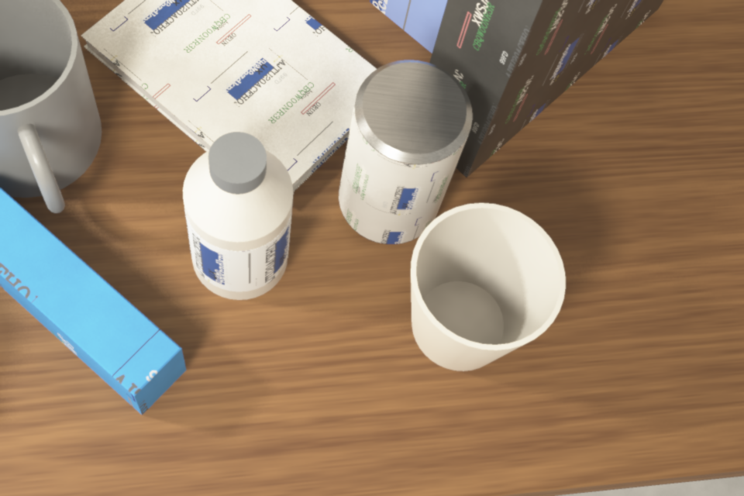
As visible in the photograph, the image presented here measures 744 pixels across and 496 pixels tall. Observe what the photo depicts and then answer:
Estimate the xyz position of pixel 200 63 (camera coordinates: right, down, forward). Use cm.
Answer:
(-11.4, -12.3, 69.5)

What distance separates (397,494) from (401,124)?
8.55 inches

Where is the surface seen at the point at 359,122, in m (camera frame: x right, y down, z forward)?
(-0.007, -0.069, 0.570)

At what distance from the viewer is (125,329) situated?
0.59 metres

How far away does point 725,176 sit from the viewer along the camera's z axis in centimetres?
72.1

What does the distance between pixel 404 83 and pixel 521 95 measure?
0.10m

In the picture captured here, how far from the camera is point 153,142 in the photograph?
2.245 feet

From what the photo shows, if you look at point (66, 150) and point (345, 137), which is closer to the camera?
point (66, 150)

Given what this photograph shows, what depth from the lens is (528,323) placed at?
61.1 centimetres

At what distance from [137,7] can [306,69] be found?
123 millimetres

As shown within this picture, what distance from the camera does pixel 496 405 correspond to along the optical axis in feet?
2.10

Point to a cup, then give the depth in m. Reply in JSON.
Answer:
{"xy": [483, 285], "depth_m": 0.662}

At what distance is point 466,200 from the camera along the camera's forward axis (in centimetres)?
69.2

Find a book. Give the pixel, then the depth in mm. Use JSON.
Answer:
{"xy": [238, 73], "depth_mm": 695}

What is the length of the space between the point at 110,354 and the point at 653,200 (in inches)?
14.63

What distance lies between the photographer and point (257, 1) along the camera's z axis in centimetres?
71.8

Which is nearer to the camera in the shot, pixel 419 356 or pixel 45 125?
pixel 45 125

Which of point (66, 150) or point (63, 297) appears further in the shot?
point (66, 150)

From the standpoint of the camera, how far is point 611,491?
1.25 meters
